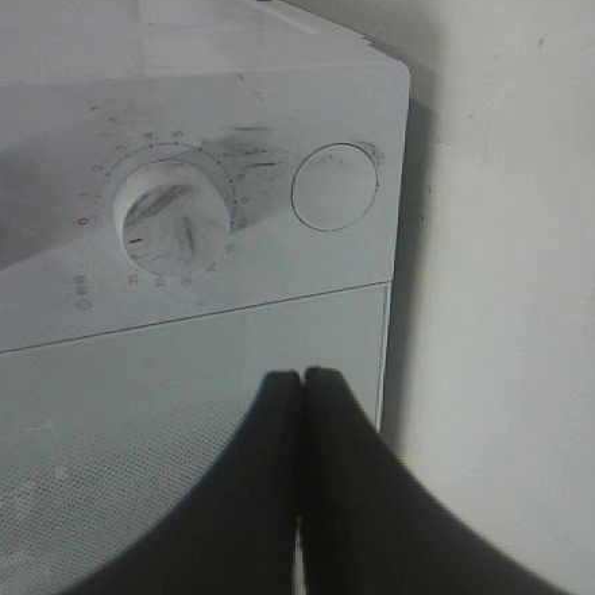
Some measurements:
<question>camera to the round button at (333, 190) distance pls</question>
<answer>256 millimetres.</answer>
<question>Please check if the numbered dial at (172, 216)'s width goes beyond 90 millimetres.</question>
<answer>No.</answer>
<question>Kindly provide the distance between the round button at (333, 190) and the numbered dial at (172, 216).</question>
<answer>67 millimetres.</answer>
